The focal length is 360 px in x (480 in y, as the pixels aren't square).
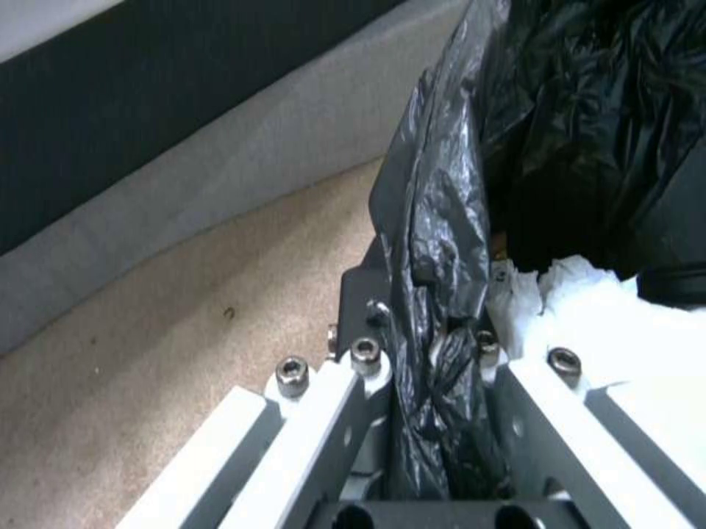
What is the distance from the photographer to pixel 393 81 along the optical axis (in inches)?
20.85

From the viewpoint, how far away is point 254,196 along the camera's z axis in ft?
1.87

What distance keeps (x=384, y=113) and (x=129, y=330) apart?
1.482ft

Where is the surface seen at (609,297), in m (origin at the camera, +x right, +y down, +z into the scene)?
(0.151, 0.013, 0.206)

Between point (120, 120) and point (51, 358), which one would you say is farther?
point (51, 358)

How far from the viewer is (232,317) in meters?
0.50

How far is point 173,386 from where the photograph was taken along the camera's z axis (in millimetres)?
458

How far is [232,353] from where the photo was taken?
0.47 m

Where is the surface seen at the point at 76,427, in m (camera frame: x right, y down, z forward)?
(-0.351, 0.153, 0.444)

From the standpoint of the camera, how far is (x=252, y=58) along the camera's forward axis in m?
0.40

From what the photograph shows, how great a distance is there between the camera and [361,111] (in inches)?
21.34

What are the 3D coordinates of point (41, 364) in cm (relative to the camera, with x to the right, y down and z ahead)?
(-43.6, 10.2, 49.0)

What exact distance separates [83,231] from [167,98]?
0.718 ft

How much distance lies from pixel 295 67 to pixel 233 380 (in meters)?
0.31

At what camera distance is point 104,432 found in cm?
43.8

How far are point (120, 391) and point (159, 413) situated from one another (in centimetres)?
6.7

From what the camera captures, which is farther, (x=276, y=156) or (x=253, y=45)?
(x=276, y=156)

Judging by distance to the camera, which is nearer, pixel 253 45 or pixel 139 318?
pixel 253 45

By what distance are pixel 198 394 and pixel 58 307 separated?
10.01 inches

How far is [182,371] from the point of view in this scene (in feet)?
1.53

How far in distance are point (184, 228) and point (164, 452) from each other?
0.825 feet
